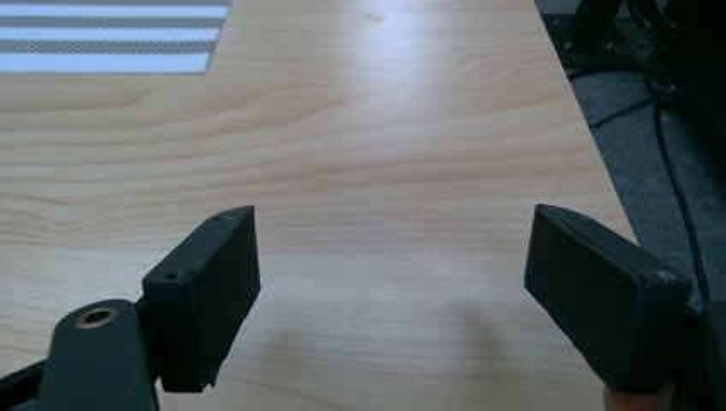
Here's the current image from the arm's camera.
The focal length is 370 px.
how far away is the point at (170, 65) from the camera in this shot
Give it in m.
around 0.185 m
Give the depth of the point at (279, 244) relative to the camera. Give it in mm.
around 133 mm
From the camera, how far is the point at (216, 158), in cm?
around 15.4 cm
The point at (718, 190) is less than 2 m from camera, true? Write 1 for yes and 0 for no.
1
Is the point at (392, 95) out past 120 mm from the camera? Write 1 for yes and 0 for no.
1
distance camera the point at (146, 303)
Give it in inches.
around 2.5 in
